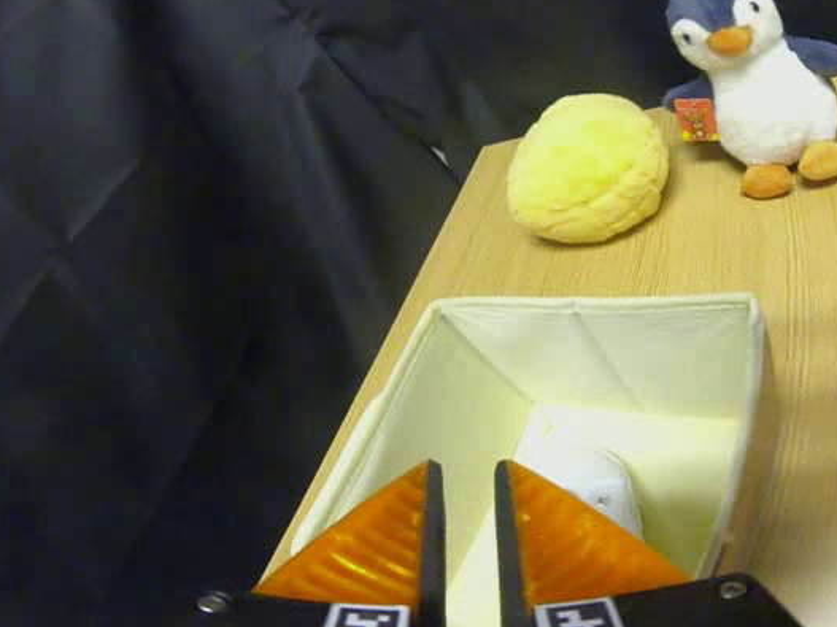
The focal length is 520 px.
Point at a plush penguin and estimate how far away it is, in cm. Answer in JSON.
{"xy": [756, 84], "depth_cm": 38.2}
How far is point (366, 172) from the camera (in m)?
0.99
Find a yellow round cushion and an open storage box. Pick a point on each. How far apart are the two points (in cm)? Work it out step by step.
Yellow round cushion: at (586, 169), depth ≈ 45.2 cm
Open storage box: at (682, 361), depth ≈ 26.5 cm
Gap across the image ≈ 15.6 cm
Depth gap = 45.2 − 26.5 = 18.7 cm
Straight-line distance = √(gap across the image² + depth gap²) = √(15.6² + 18.7²) = 24.4 cm
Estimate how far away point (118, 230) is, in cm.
71.8
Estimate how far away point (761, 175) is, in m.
0.42
